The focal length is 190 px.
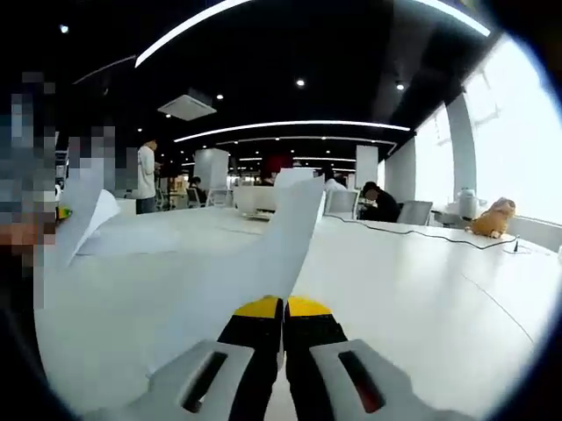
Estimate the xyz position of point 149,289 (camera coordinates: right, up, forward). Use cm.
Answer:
(-16.8, -9.8, 17.7)

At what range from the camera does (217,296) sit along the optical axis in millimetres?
196

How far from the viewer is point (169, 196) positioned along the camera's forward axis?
14.252 ft

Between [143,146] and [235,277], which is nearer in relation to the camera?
[235,277]

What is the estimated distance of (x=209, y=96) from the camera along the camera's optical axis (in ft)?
9.254

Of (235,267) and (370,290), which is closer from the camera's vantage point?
(370,290)

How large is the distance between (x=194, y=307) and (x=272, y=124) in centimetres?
453.1

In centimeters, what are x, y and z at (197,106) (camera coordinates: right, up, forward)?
(-154.7, 196.6, 273.0)

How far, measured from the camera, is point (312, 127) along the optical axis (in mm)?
4466

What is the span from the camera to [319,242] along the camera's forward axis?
479mm

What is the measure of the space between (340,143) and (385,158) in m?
1.937

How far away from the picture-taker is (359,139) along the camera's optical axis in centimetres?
459.3

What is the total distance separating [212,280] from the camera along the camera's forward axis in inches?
9.32

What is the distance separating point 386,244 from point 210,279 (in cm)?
46.2

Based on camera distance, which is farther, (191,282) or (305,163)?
(305,163)

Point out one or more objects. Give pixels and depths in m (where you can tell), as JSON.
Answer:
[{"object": "orange plush toy", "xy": [492, 217]}, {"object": "long white table", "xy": [422, 289], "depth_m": 0.195}, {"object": "sheet", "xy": [285, 232]}, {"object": "thin cable", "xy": [413, 231]}]

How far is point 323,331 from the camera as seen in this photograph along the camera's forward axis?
71 millimetres

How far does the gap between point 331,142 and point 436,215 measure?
4130 mm
